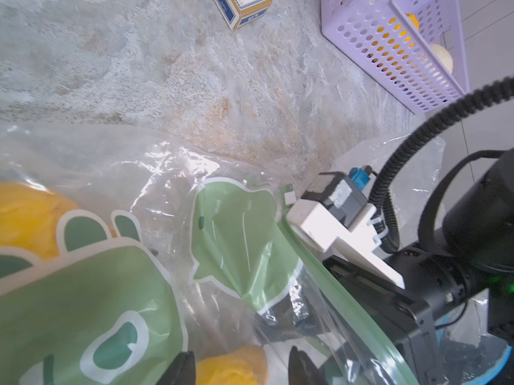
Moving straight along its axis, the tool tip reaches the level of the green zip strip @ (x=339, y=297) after 41mm.
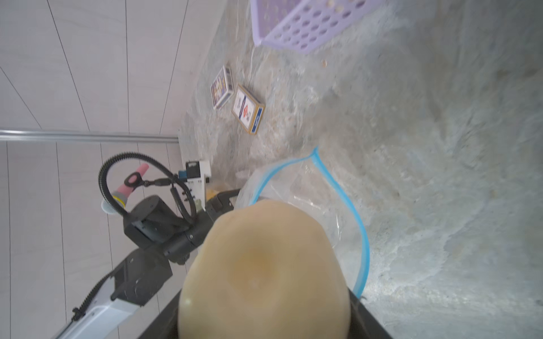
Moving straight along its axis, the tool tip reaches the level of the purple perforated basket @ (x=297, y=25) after 185mm.
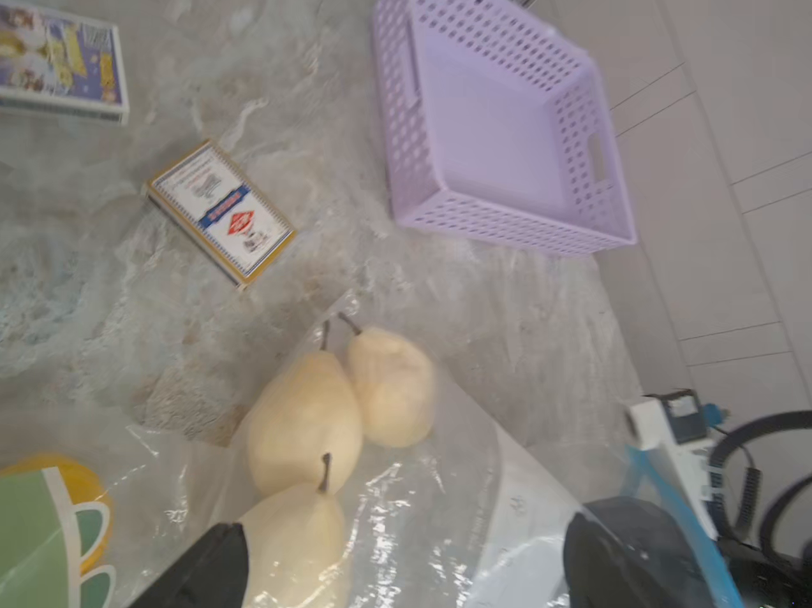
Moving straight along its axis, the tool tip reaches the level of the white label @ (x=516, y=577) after 85mm.
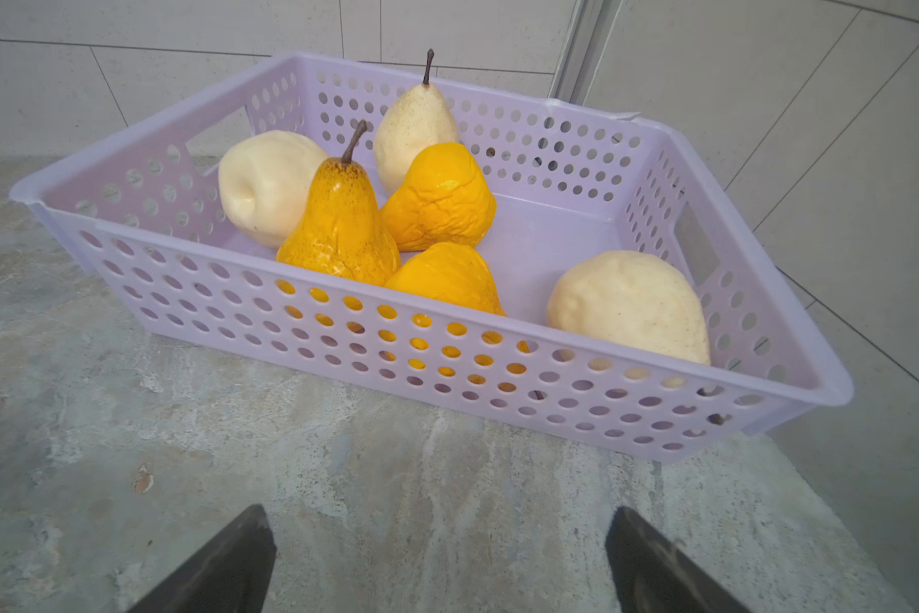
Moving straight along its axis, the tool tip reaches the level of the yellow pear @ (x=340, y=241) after 114mm.
